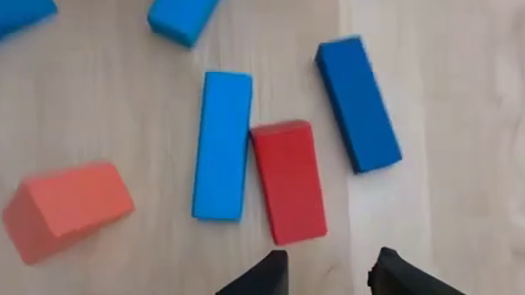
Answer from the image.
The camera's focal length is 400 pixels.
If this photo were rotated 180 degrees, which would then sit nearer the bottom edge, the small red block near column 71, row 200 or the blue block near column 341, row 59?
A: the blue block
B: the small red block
A
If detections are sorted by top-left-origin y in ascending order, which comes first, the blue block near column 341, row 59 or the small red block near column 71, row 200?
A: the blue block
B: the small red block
A
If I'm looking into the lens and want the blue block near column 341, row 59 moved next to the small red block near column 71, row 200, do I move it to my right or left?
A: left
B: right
B
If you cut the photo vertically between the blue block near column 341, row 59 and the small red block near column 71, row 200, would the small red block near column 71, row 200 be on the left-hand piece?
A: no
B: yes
B
